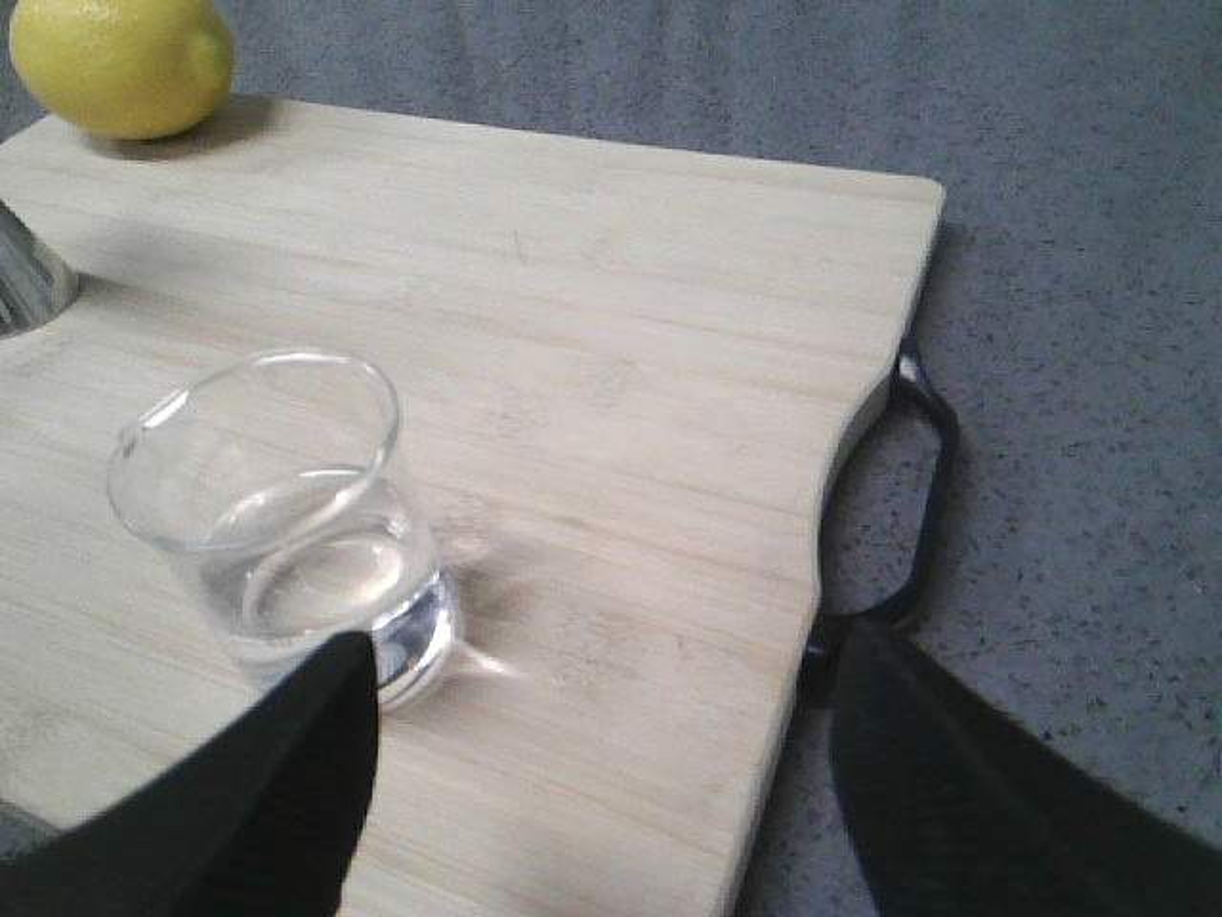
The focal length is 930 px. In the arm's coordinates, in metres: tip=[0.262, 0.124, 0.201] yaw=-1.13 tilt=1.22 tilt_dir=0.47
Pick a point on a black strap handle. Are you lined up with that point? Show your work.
Black strap handle: at (909, 383)
Going straight down, the gripper lands at: (664, 901)
Error right in the image ≈ 0.075 m
Error up in the image ≈ 0.131 m
Image right, in the arm's axes = (cos(yaw), sin(yaw)) = (cos(-1.13), sin(-1.13)) = (0.427, -0.904)
Image up, in the arm's axes = (-sin(yaw), cos(yaw)) = (0.904, 0.427)
Move = error right * image right + error up * image up = 0.075 * (0.427, -0.904) + 0.131 * (0.904, 0.427) = (0.150, -0.012) m
New position = tip + move = (0.262, 0.124) + (0.150, -0.012) = (0.412, 0.112) m
Length of the move = sqrt(0.150^2 + (-0.012)^2) = 0.150 m
Lined up (within 0.02 m)? 0.150 >= 0.02, so no
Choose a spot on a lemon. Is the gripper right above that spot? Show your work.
Lemon: at (125, 67)
Going straight down, the gripper lands at: (664, 901)
Error right in the image ≈ -0.173 m
Error up in the image ≈ 0.283 m
Image right, in the arm's axes = (cos(yaw), sin(yaw)) = (cos(-1.13), sin(-1.13)) = (0.427, -0.904)
Image up, in the arm's axes = (-sin(yaw), cos(yaw)) = (0.904, 0.427)
Move = error right * image right + error up * image up = -0.173 * (0.427, -0.904) + 0.283 * (0.904, 0.427) = (0.182, 0.277) m
New position = tip + move = (0.262, 0.124) + (0.182, 0.277) = (0.444, 0.401) m
Length of the move = sqrt(0.182^2 + 0.277^2) = 0.331 m
Lined up (within 0.02 m)? 0.331 >= 0.02, so no
